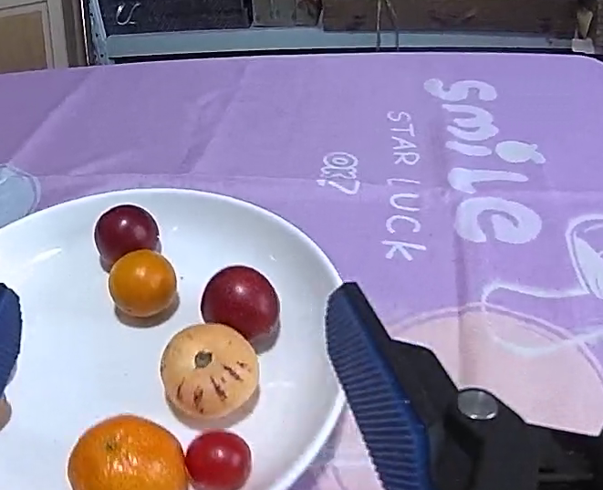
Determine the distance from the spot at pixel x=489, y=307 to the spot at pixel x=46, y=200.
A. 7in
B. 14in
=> B
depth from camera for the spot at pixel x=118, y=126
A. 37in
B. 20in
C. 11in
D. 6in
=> B
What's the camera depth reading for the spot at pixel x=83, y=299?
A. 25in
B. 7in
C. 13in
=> C
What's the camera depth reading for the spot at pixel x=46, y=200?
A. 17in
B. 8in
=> A
